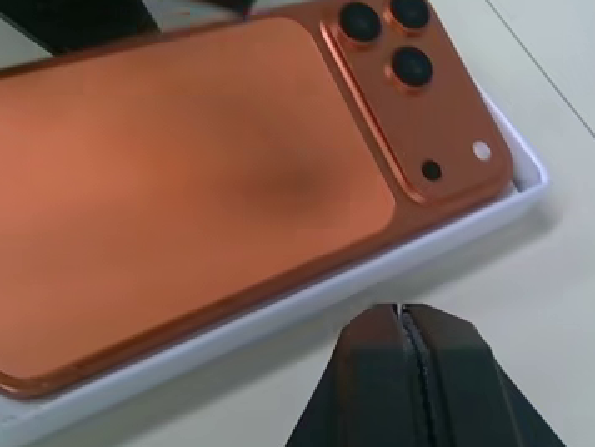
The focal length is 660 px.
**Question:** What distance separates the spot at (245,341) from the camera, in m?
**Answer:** 0.181 m

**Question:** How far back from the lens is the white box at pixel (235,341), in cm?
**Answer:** 17.7 cm

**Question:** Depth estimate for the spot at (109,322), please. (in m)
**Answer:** 0.155 m

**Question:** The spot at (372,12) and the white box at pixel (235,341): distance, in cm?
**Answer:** 11.7 cm

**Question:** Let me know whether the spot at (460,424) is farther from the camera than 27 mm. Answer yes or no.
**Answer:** Yes

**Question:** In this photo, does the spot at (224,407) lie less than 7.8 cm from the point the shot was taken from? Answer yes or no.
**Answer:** No

